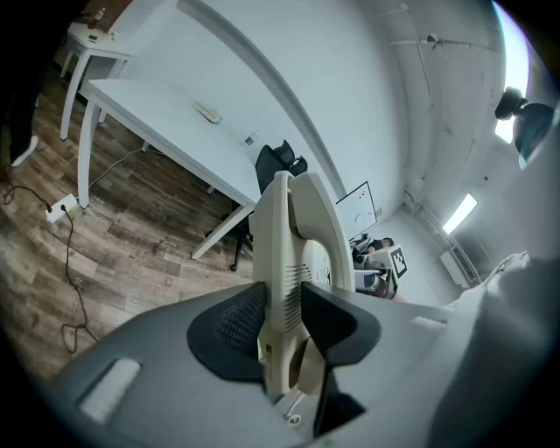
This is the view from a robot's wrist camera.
Prompt: the depth at pixel 247,163? Use a full sentence.
Response: The camera depth at pixel 247,163 is 953 mm.

Prompt: What depth does the camera see pixel 220,128 at? Use a full sentence.
Response: Pixel 220,128 lies at roughly 937 mm from the camera.

Prompt: Based on this photo, what's the distance between pixel 217,201 and pixel 385,122? Use a full sentence.
Response: Pixel 217,201 and pixel 385,122 sit about 2757 mm from each other.

Prompt: Quick one: pixel 385,122 or pixel 374,199, which is farther out from the camera? Use a full sentence.
Response: Of pixel 374,199 and pixel 385,122, the one farther from the camera is pixel 374,199.

Prompt: quick check: pixel 234,217 or pixel 217,201 closer to cam? Use a full sentence.
Response: In the depth comparison of pixel 234,217 and pixel 217,201, the closer one is pixel 234,217.

